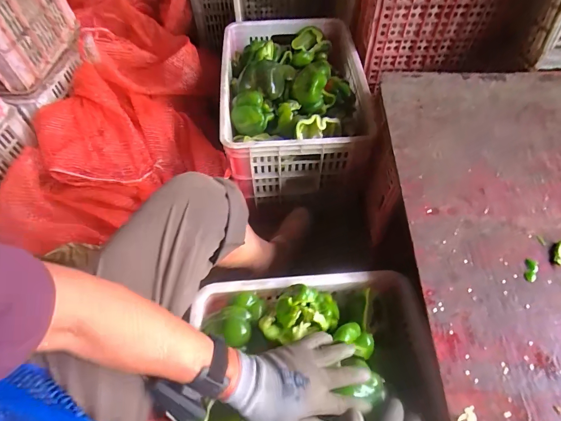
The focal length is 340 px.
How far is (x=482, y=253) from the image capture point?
0.509 meters

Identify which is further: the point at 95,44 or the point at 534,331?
the point at 95,44

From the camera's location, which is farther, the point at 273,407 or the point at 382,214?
the point at 382,214

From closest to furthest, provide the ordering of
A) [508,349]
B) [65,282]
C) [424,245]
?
[65,282] → [508,349] → [424,245]

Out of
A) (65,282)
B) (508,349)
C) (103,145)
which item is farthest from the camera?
(103,145)

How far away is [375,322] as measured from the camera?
0.544 metres

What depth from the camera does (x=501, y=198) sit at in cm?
56.4

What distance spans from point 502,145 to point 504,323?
13.68 inches

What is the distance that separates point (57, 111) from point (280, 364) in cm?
85.4

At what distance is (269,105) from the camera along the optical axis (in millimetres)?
849

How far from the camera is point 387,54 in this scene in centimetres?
90.8

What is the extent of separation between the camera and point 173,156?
93.5cm

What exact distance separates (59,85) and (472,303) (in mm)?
1141

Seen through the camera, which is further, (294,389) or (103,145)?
(103,145)

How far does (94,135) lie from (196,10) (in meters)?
0.823

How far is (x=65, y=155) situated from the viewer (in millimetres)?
811

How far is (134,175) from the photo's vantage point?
2.935 ft

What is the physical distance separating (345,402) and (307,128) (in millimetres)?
563

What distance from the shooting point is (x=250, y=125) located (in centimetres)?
83.6

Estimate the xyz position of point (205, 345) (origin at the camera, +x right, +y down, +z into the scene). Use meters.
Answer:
(-0.084, 0.151, 0.378)

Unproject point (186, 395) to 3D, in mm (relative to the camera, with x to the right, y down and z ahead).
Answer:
(-106, 210, 383)

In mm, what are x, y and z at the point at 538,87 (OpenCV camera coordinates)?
(543, -258, 712)

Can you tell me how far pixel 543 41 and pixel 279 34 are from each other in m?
0.699
